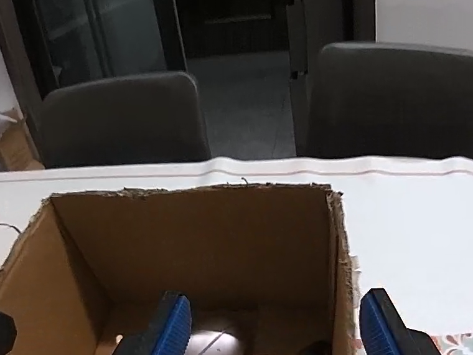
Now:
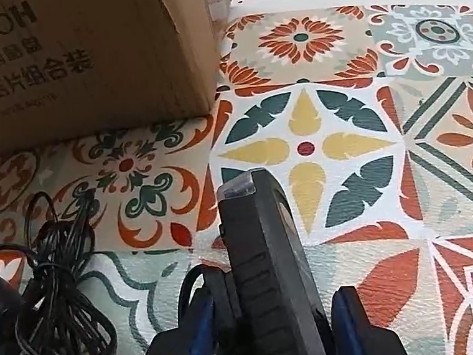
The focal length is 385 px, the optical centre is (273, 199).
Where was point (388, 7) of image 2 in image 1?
[458, 337]
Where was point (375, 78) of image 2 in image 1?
out of view
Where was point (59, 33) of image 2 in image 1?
out of view
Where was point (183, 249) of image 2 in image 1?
out of view
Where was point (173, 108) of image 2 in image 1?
out of view
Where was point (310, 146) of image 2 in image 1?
out of view
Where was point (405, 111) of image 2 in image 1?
out of view
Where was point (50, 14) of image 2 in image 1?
out of view
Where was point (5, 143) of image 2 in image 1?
out of view
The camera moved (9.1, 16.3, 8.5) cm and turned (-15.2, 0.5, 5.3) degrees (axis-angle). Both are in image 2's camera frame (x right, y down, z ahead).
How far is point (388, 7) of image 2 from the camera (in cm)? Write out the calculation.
Same point in image 1: (458, 337)
Lens distortion: too large to triangulate
Depth by eye ≈ 24.1 cm
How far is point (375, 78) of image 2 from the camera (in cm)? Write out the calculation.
Same point in image 1: out of view, so can't triangulate
Depth by eye ≈ 19.4 cm
